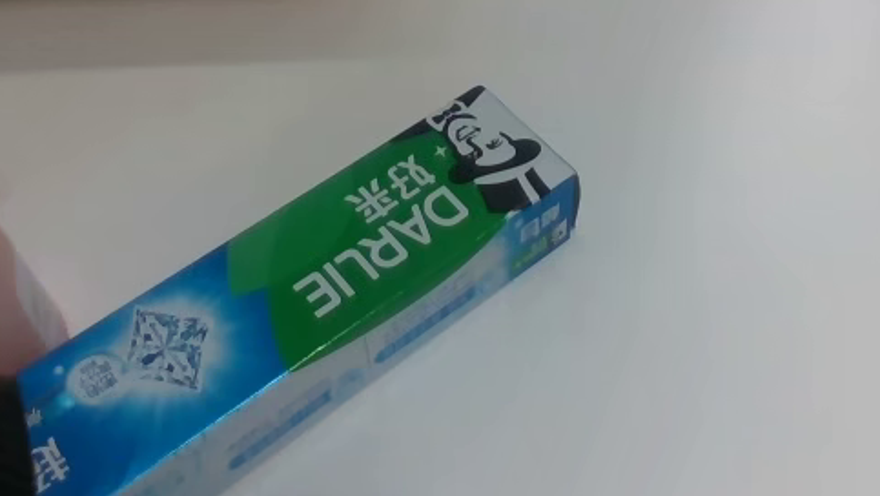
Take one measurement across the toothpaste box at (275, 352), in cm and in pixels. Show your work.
Physical span ≈ 6.8 cm
Edges: (205, 256), (318, 410)
Span in pixels = √((318 − 205)² + (410 − 256)²) = 191 px
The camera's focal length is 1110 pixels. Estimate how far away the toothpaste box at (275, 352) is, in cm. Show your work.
Depth = focal length × physical span / span in pixels = 1110 × 6.8 / 191 = 39.5 cm
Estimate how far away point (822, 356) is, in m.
0.436
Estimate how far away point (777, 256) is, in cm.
46.3
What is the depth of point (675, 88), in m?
0.516
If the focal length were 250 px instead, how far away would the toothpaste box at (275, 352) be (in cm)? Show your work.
Depth = focal length × physical span / span in pixels = 250 × 6.8 / 191 = 8.9 cm
